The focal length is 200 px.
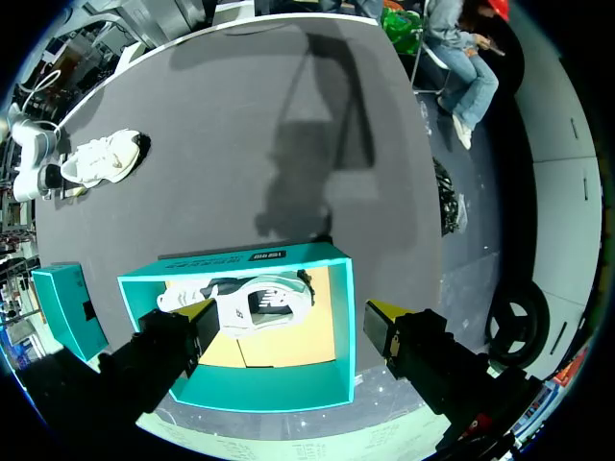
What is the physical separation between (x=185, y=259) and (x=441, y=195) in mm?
1183

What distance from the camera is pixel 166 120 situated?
1.118 feet

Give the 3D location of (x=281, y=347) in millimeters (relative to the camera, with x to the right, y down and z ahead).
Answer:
(-43, 257, 392)

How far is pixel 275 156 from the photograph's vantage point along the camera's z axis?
365 mm

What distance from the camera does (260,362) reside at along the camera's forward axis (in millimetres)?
391

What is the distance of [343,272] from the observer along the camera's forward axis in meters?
0.27

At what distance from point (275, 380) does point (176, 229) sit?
387 mm

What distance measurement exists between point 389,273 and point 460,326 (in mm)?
1830

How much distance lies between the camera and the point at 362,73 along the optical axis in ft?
1.17

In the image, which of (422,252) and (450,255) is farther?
(450,255)

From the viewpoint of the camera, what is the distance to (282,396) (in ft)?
1.00

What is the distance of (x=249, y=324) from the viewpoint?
271mm

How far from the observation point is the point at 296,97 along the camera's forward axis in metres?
0.36

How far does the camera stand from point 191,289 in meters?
0.31

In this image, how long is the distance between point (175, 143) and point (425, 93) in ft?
5.77

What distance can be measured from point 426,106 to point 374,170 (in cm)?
141.3

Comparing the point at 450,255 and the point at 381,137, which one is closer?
the point at 381,137

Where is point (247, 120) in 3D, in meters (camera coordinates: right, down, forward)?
(-0.107, -0.218, 0.355)

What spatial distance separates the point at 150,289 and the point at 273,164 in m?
0.35

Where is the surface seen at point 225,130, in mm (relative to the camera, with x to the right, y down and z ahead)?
(-152, -200, 354)

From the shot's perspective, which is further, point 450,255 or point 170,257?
point 450,255
